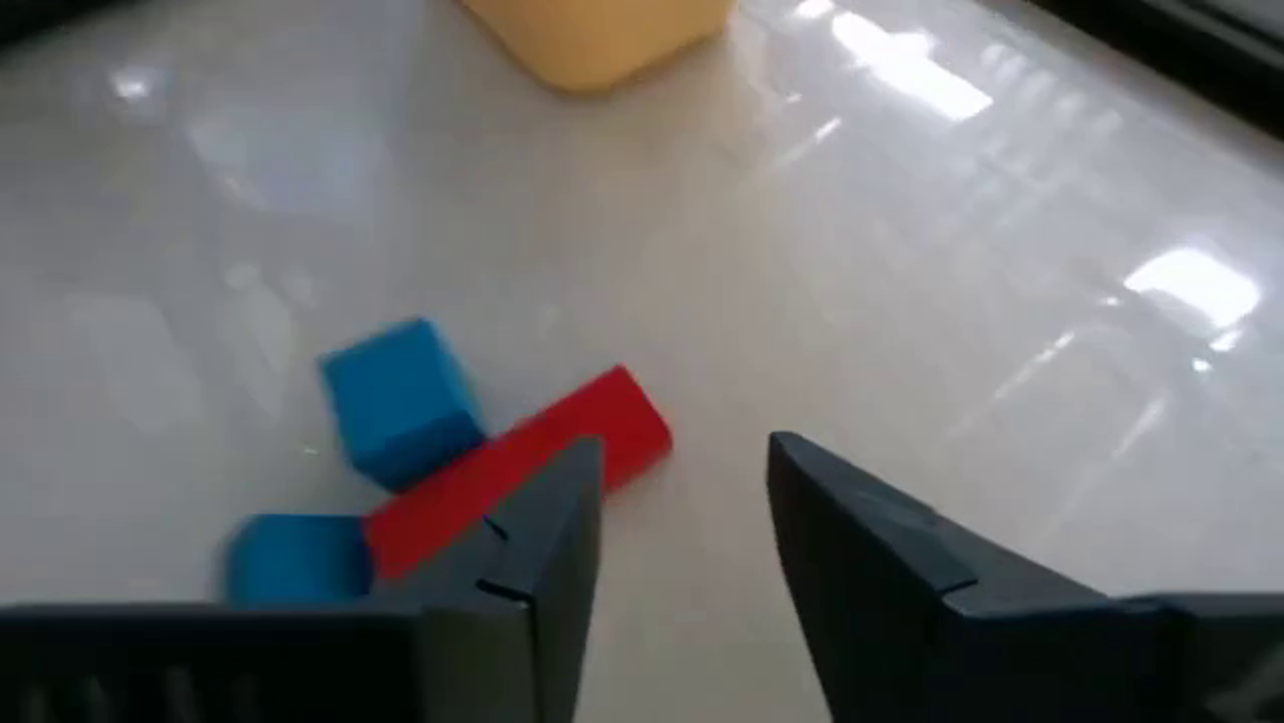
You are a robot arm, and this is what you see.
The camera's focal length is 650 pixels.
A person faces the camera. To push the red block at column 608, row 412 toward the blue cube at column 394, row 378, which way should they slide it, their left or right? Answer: right
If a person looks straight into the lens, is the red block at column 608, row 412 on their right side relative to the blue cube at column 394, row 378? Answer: no
